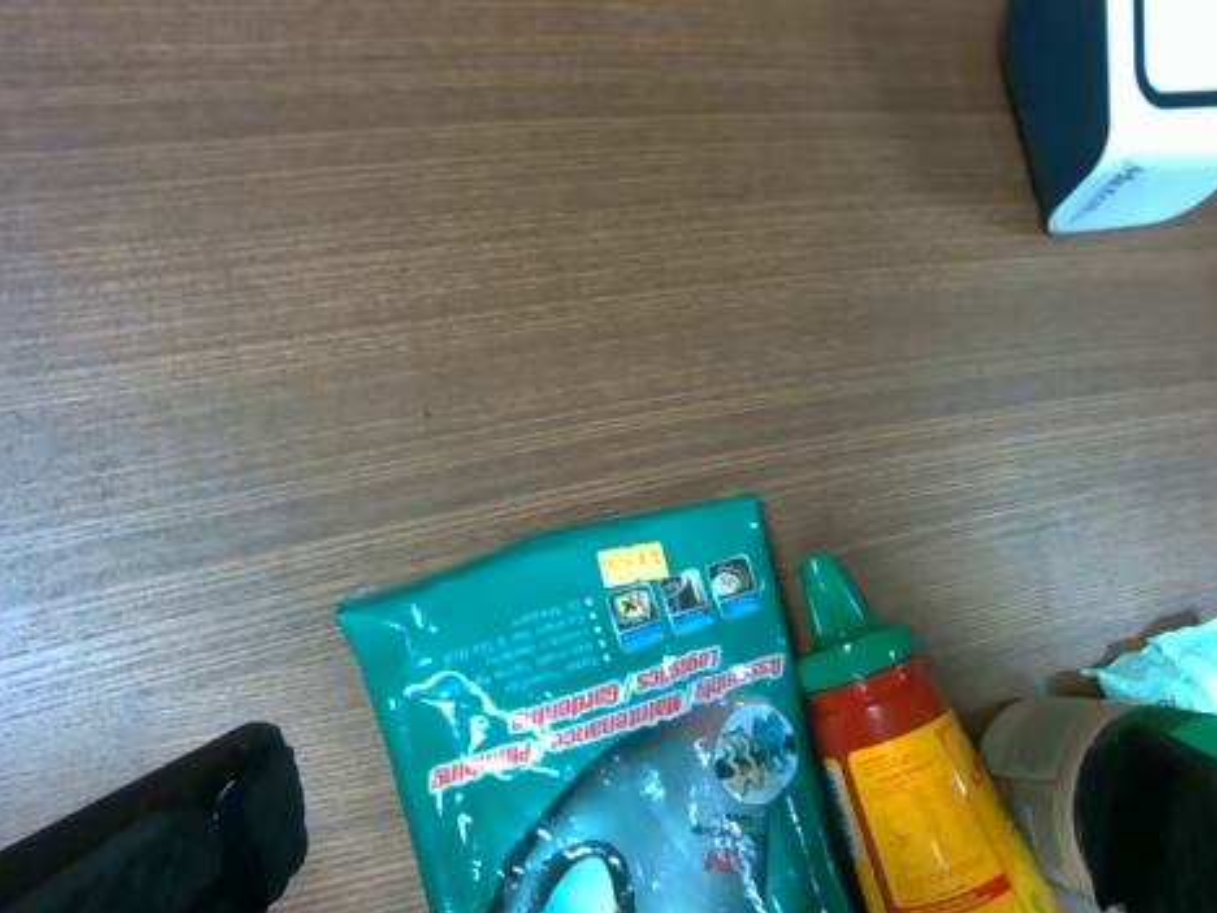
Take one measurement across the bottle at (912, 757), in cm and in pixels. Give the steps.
Actual size: about 4.7 cm
Endpoints: (835, 799), (963, 731)
Apparent size = sqrt((963 - 835)^2 + (799 - 731)^2) = 145 px
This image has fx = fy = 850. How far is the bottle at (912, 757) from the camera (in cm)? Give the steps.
Distance from the camera = focal length * actual size / apparent size = 850 * 4.7 / 145 = 27.6 cm
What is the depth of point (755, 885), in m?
0.269
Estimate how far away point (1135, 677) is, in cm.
33.3
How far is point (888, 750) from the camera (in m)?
0.265
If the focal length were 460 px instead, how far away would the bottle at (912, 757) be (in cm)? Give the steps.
Distance from the camera = focal length * actual size / apparent size = 460 * 4.7 / 145 = 14.9 cm
